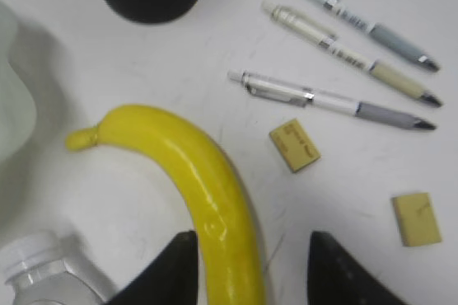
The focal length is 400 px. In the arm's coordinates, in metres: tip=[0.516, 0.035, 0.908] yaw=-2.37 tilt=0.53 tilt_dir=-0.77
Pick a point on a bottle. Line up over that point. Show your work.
Bottle: at (53, 299)
Where the gripper would land: (250, 240)
Offset right in the image ≈ -0.106 m
Offset up in the image ≈ -0.031 m
Image right, in the arm's axes = (cos(yaw), sin(yaw)) = (cos(-2.37), sin(-2.37)) = (-0.717, -0.697)
Image up, in the arm's axes = (-sin(yaw), cos(yaw)) = (0.697, -0.717)
Move = offset right × image right + offset up × image up = -0.106 × (-0.717, -0.697) + (-0.031) × (0.697, -0.717) = (0.054, 0.096) m
New position = tip + move = (0.516, 0.035) + (0.054, 0.096) = (0.570, 0.131) m
Distance to move = √(0.054² + 0.096²) = 0.110 m
Already lined up (within 0.02 m)? 0.110 ≥ 0.02, so no
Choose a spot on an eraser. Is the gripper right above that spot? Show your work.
Eraser: at (291, 140)
Where the gripper would land: (250, 240)
Offset right in the image ≈ 0.027 m
Offset up in the image ≈ 0.063 m
Image right, in the arm's axes = (cos(yaw), sin(yaw)) = (cos(-2.37), sin(-2.37)) = (-0.717, -0.697)
Image up, in the arm's axes = (-sin(yaw), cos(yaw)) = (0.697, -0.717)
Move = offset right × image right + offset up × image up = 0.027 × (-0.717, -0.697) + 0.063 × (0.697, -0.717) = (0.025, -0.064) m
New position = tip + move = (0.516, 0.035) + (0.025, -0.064) = (0.541, -0.029) m
Distance to move = √(0.025² + (-0.064)²) = 0.069 m
Lined up (within 0.02 m)? 0.069 ≥ 0.02, so no
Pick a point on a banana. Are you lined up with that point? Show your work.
Banana: at (192, 159)
Where the gripper would land: (250, 240)
Offset right in the image ≈ -0.035 m
Offset up in the image ≈ 0.047 m
Image right, in the arm's axes = (cos(yaw), sin(yaw)) = (cos(-2.37), sin(-2.37)) = (-0.717, -0.697)
Image up, in the arm's axes = (-sin(yaw), cos(yaw)) = (0.697, -0.717)
Move = offset right × image right + offset up × image up = -0.035 × (-0.717, -0.697) + 0.047 × (0.697, -0.717) = (0.058, -0.009) m
New position = tip + move = (0.516, 0.035) + (0.058, -0.009) = (0.574, 0.026) m
Distance to move = √(0.058² + (-0.009)²) = 0.059 m
Lined up (within 0.02 m)? 0.059 ≥ 0.02, so no
